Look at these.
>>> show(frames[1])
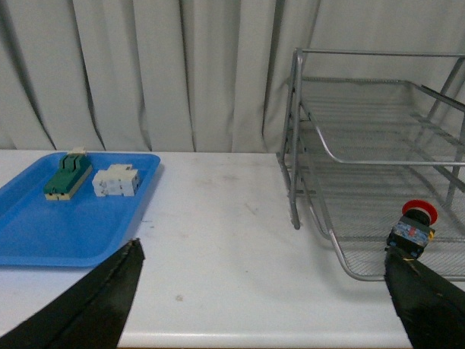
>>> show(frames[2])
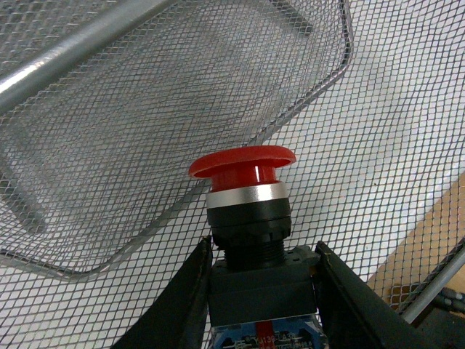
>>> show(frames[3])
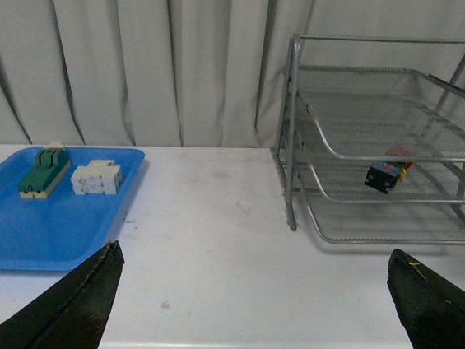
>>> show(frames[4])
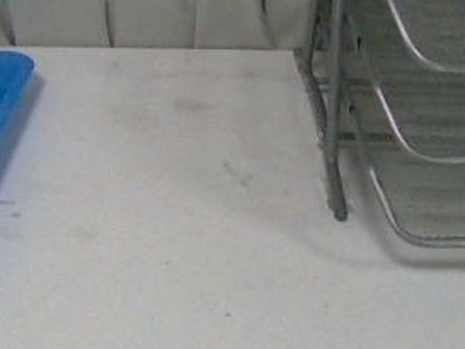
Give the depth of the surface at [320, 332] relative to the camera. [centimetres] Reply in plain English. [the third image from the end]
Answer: From the lens, the surface at [320, 332] is about 8.3cm away.
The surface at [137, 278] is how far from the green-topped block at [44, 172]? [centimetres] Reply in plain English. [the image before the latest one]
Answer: From the green-topped block at [44, 172] to the surface at [137, 278] it is 29.7cm.
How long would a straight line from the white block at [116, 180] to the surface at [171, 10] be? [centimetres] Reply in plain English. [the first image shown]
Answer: The surface at [171, 10] lies at a distance from the white block at [116, 180] of about 33.6cm.
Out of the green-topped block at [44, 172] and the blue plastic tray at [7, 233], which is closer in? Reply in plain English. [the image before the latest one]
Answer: From the camera's viewpoint, the closer of the green-topped block at [44, 172] and the blue plastic tray at [7, 233] is the blue plastic tray.
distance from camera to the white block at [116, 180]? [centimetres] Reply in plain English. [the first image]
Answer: The distance between the lens and the white block at [116, 180] is 56.3cm.
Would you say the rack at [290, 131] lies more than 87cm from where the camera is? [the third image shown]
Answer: No.
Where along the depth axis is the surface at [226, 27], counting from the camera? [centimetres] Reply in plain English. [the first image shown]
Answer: The surface at [226, 27] is at a depth of 59.9cm.
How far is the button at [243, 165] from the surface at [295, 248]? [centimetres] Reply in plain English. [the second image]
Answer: From the button at [243, 165] to the surface at [295, 248] it is 3.7cm.
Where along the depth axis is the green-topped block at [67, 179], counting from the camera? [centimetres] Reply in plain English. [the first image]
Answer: The green-topped block at [67, 179] has a depth from the camera of 57.5cm.
